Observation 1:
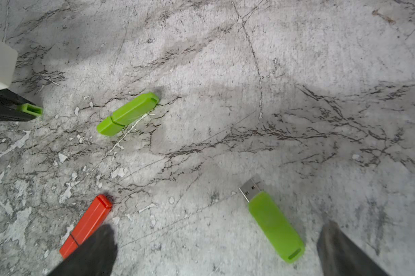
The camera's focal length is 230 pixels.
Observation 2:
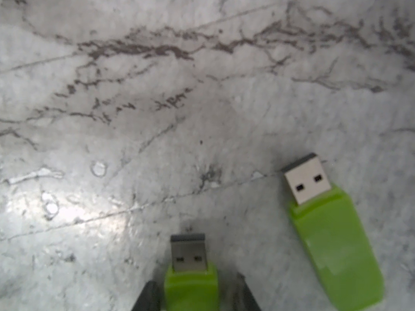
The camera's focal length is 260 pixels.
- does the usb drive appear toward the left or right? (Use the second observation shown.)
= right
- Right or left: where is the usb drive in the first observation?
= right
